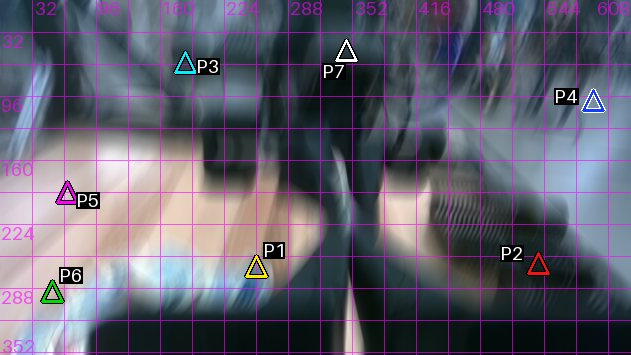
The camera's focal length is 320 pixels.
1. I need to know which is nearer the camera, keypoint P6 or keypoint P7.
keypoint P7
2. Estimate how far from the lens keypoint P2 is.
Approximately 346 millimeters.
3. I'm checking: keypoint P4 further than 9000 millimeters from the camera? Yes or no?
No
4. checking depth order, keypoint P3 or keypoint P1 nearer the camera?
Keypoint P1 is nearer the lens.
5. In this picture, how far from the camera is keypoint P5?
Approximately 399 millimeters.
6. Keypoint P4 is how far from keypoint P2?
approx 6771 millimeters
